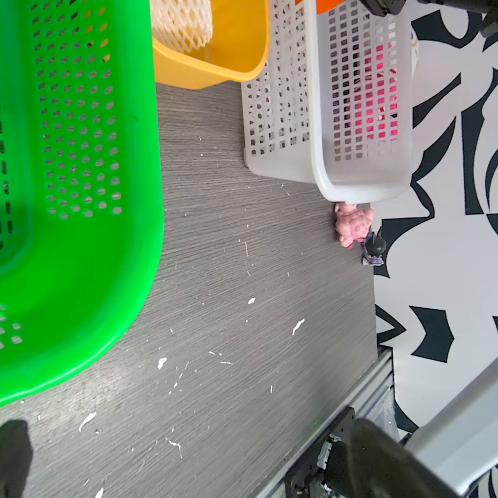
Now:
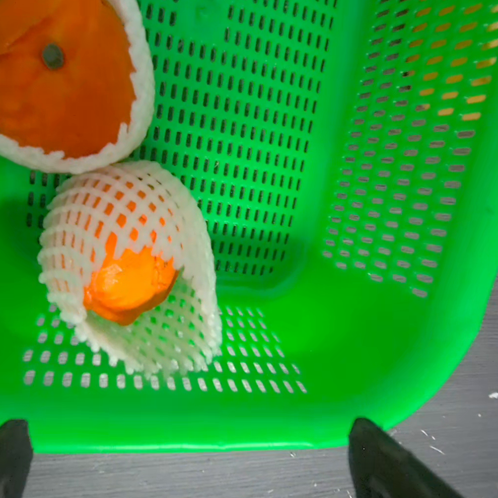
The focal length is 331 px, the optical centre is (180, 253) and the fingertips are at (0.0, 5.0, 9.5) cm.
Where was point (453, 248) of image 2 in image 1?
[125, 159]
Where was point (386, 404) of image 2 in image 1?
[105, 319]
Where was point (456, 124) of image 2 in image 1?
[98, 51]
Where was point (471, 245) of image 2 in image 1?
[133, 151]
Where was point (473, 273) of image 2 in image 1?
[143, 176]
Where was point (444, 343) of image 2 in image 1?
[138, 247]
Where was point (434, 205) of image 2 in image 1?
[105, 129]
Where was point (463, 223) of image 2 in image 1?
[124, 135]
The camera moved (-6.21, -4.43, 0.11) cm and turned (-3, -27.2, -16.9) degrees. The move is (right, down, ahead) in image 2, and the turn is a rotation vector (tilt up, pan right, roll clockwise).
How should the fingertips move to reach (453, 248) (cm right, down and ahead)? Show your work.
In image 1: (125, 159)
Lens distortion: small
Corrected for the turn = (125, 159) rotated by (3, 27.2, 16.9) degrees = (320, 146)
Parallax in x = 320 - 453 = -133 px
Pixels from centre = 320 - 180 = 140 px
Depth = (focal length * move right - pixels from centre * move ahead) / parallax = (331 * (-6.21) - 140 * 0.11) / (-133) = (-2055.51 - 15.4) / (-133) = -2070.91 / (-133) = 15.6 cm
Right of the camera = (x - centre x) * depth / focal length = (453 - 180) * 15.6 / 331 = 12.9 cm
Down from the camera = (y - centre y) * depth / focal length = (248 - 253) * 15.6 / 331 = -0.2 cm
From the fingertips = (right, down, depth) - fingertips = (12.9, -0.2, 15.6) - (0.0, 5.0, 9.5) = (12.9, -5.2, 6.1) cm
Between the fingers? no
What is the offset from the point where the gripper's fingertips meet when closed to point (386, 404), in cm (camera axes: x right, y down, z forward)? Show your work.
In image 1: (105, 319)
Lens distortion: small
Corrected for the turn = (105, 319) rotated by (3, 27.2, 16.9) degrees = (249, 300)
Parallax in x = 249 - 386 = -137 px
Pixels from centre = 249 - 180 = 69 px
Depth = (focal length * move right - pixels from centre * move ahead) / parallax = (331 * (-6.21) - 69 * 0.11) / (-137) = (-2055.51 - 7.59) / (-137) = -2063.1 / (-137) = 15.1 cm
Right of the camera ~ 9.4 cm
Down from the camera ~ 6.5 cm
From the fingertips = (right, down, depth) - fingertips = (9.4, 6.5, 15.1) - (0.0, 5.0, 9.5) = (9.4, 1.5, 5.6) cm
Between the fingers? no
